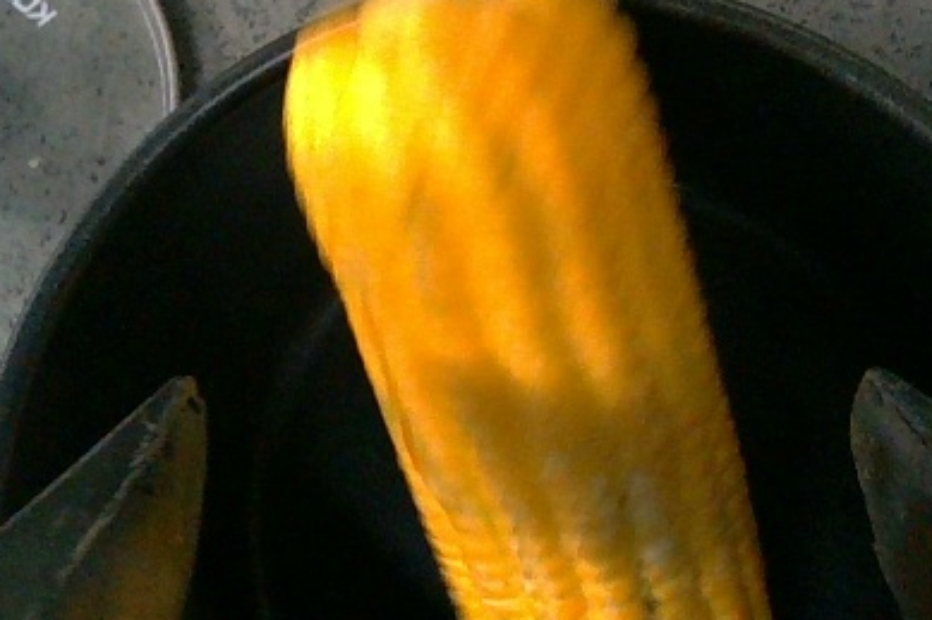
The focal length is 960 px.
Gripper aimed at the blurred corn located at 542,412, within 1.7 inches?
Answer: yes
